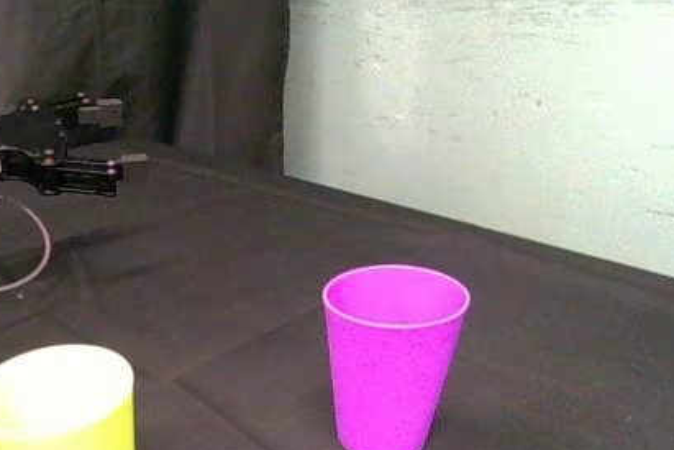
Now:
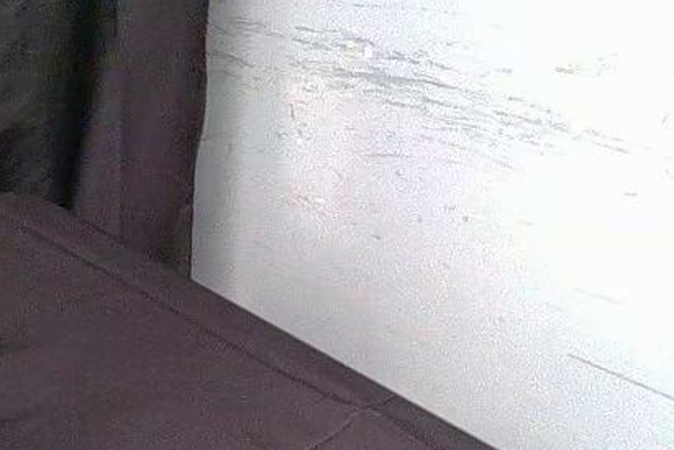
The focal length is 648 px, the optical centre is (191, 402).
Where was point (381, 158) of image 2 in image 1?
[454, 63]
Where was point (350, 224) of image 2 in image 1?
[428, 132]
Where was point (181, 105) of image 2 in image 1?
[267, 43]
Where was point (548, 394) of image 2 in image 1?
[630, 255]
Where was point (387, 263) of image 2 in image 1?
[466, 161]
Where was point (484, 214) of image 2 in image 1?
[556, 94]
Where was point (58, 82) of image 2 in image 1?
[159, 35]
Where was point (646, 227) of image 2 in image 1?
out of view
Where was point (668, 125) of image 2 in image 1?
out of view
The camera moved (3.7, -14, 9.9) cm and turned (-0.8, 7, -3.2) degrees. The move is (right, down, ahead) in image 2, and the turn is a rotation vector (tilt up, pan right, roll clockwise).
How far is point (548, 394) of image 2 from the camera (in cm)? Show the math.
Match in image 1: (630, 255)
Lens distortion: small
With the camera's turn undone = (630, 255) rotated by (0.8, -7, 3.2) degrees = (531, 277)
Parallax in y = 277 - 394 = -117 px
Pixels from centre = 277 - 402 = -125 px
Depth = (focal length * move down - pixels from centre * move ahead) / parallax = (648 * (-14) - (-125) * 9.9) / (-117) = (-9072 - (-1237.5)) / (-117) = -7834.5 / (-117) = 67.0 cm
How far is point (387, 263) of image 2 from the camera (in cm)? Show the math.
Match in image 1: (466, 161)
Lens distortion: small
With the camera's turn undone = (466, 161) rotated by (0.8, -7, 3.2) degrees = (390, 174)
Parallax in y = 174 - 263 = -89 px
Pixels from centre = 174 - 402 = -228 px
Depth = (focal length * move down - pixels from centre * move ahead) / parallax = (648 * (-14) - (-228) * 9.9) / (-89) = (-9072 - (-2257.2)) / (-89) = -6814.8 / (-89) = 76.6 cm
